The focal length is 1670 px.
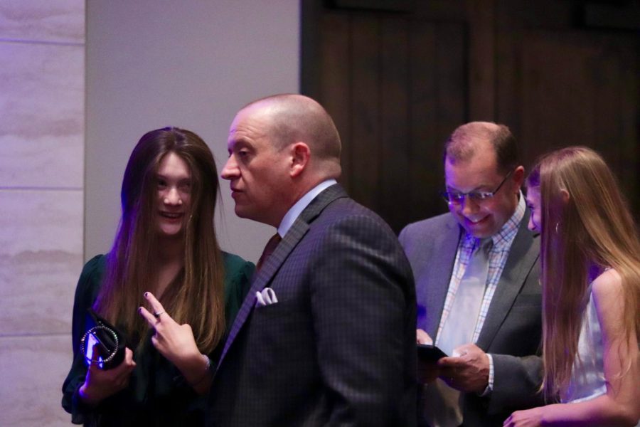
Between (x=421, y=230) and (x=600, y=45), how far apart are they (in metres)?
2.92

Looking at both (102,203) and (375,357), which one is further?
(102,203)

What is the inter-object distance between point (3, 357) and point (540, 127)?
301 cm

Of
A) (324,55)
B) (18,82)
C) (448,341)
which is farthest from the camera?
(324,55)

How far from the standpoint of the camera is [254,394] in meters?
3.27

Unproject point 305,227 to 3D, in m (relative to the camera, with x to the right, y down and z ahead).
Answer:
(-0.03, 0.03, 3.41)

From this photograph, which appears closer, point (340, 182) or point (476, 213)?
point (476, 213)

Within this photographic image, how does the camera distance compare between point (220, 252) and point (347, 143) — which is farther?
point (347, 143)

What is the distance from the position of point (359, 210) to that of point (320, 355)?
367 mm

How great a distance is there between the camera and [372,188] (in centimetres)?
760

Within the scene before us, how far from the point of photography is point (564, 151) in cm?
446

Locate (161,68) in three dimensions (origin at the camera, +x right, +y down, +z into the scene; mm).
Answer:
(-647, -589, 6809)

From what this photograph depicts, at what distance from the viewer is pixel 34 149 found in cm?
637

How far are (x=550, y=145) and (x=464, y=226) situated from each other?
2.86 m

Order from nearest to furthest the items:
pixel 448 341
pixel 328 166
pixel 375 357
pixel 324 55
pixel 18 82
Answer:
pixel 375 357
pixel 328 166
pixel 448 341
pixel 18 82
pixel 324 55

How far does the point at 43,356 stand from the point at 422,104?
2.31 metres

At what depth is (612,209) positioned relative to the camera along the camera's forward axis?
4281 mm

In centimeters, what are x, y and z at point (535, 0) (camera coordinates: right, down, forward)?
(104, -102, 803)

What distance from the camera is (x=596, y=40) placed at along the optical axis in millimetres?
8187

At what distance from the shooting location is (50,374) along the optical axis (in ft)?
20.9

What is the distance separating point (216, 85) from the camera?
6.94 meters

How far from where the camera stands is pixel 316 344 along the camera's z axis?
313 centimetres

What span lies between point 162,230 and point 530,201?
1.13 metres
